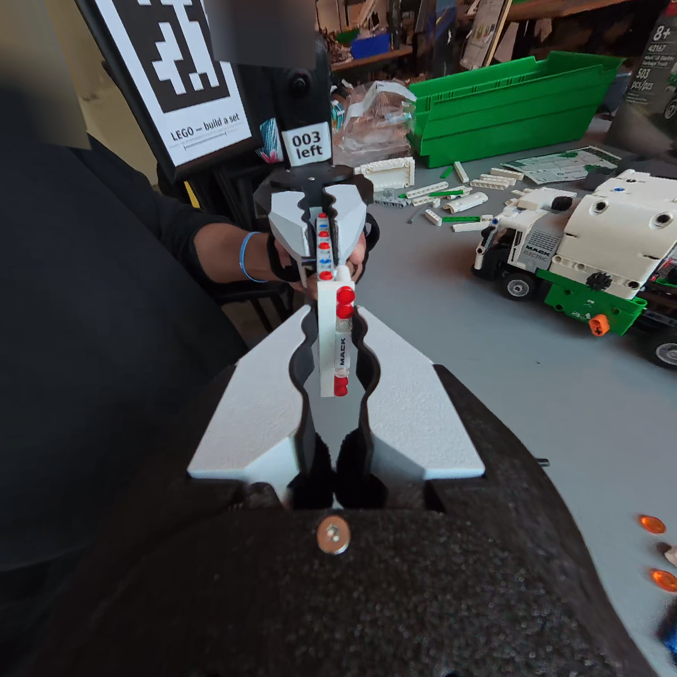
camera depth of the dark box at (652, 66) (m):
0.387
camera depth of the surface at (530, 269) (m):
0.242
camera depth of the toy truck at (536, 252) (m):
0.232
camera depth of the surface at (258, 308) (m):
1.131
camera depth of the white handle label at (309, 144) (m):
0.244
